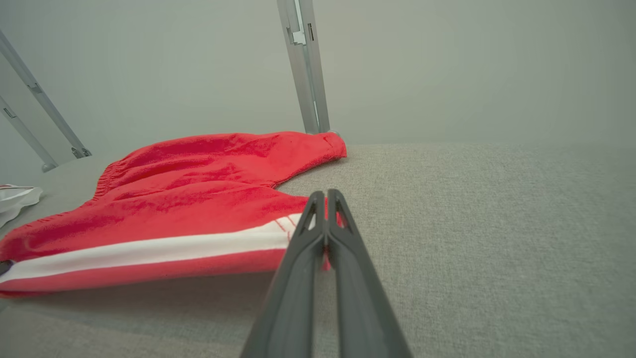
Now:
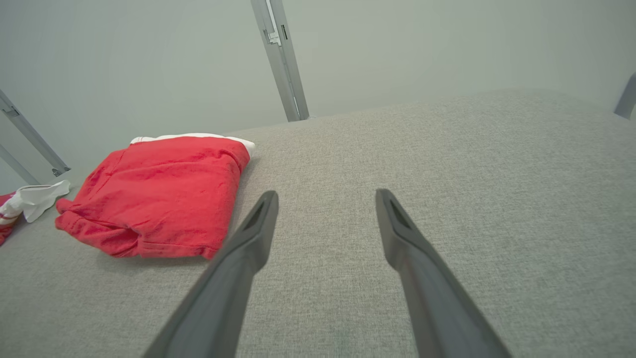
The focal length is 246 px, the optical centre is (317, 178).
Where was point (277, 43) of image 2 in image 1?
[301, 42]
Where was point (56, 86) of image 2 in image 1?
[75, 68]
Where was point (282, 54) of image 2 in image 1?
[306, 55]
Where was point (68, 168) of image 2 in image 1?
[86, 149]
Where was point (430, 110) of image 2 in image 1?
[480, 168]
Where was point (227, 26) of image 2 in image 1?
[246, 19]
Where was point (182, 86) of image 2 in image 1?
[195, 82]
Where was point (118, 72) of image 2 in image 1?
[132, 60]
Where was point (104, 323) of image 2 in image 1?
out of view
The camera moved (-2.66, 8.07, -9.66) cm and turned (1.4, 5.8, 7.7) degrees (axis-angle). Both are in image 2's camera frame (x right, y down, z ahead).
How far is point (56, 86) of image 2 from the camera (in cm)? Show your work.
Same point in image 1: (75, 68)
Lens distortion: too large to triangulate
Depth by eye ≈ 78.0 cm
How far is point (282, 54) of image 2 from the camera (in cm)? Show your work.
Same point in image 1: (306, 55)
Lens distortion: small
Without the rotation = (306, 55) rotated by (-1.4, -5.8, -7.7) degrees = (265, 65)
Parallax in x = 265 - 282 = -17 px
Pixels from centre = 265 - 317 = -52 px
Depth = (focal length × move right - pixels from centre × move ahead) / parallax = (246 × (-2.66) - (-52) × (-9.66)) / (-17) = (-654.36 - 502.32) / (-17) = -1156.68 / (-17) = 68.0 cm
